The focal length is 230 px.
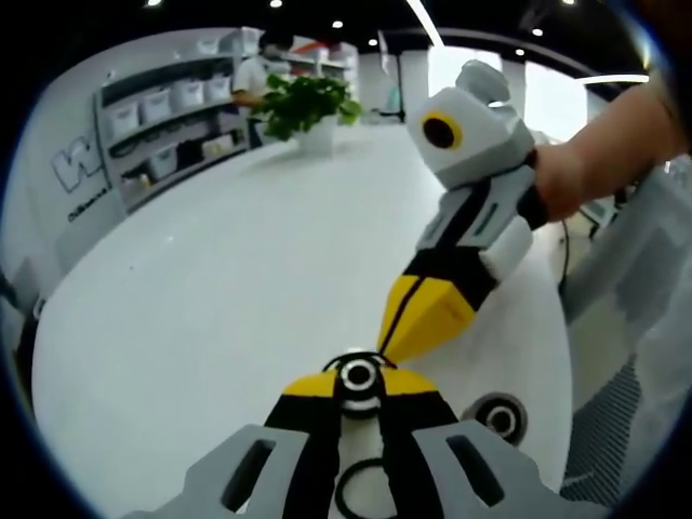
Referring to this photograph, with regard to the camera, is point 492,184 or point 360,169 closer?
point 492,184

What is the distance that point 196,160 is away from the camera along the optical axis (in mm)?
1589

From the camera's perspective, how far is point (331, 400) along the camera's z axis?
0.080 m

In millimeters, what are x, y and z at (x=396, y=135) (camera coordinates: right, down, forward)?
(198, -608, 941)

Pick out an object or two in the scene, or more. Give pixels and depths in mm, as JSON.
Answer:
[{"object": "small metal wheel", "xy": [359, 374], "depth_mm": 121}]

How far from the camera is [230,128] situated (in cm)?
209.3

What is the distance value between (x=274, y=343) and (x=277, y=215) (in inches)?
8.99

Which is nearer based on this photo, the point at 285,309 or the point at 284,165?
the point at 285,309

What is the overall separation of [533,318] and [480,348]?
0.221 feet

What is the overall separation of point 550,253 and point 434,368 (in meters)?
0.234

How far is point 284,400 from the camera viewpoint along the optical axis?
0.077m

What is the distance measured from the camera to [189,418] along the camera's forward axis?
106 mm

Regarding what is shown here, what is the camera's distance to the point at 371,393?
0.111m

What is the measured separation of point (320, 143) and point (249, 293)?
615 mm

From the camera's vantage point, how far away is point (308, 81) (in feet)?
1.743

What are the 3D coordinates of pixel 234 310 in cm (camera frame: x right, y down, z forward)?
(-11.1, 4.2, 19.0)

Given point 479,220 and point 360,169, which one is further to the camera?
point 360,169

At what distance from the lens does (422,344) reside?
0.108 m
